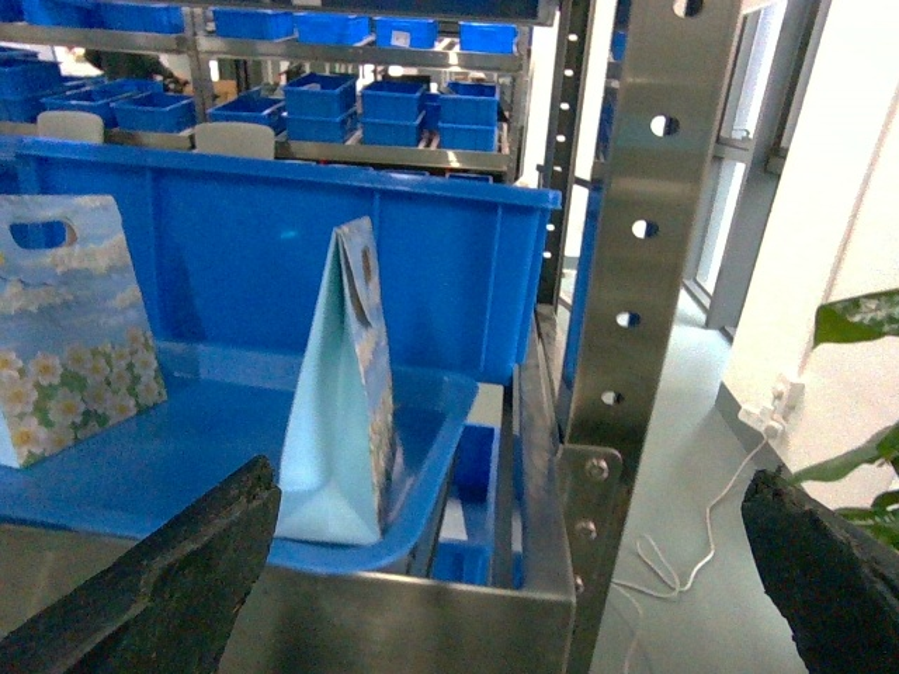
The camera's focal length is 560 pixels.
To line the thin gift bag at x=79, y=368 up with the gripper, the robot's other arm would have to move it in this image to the right.
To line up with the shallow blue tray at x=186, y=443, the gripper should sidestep left.
